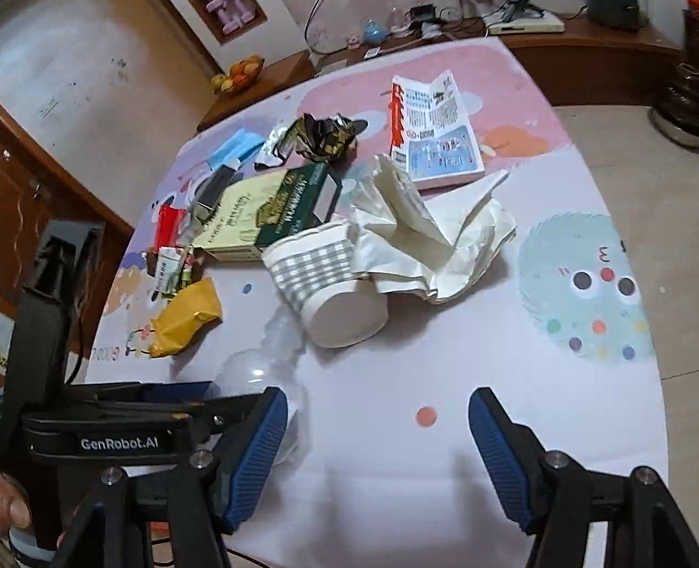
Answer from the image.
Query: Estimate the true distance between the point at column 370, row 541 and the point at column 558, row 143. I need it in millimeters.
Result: Looks like 345 mm.
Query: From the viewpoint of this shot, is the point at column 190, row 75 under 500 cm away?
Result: yes
